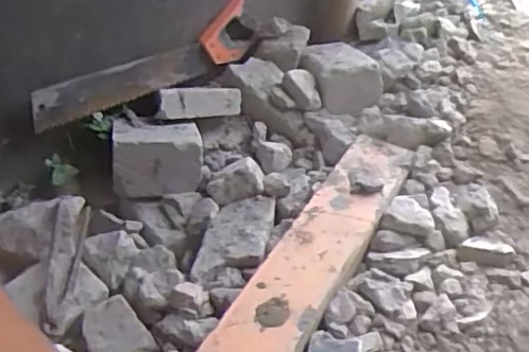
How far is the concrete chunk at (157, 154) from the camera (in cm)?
104.1
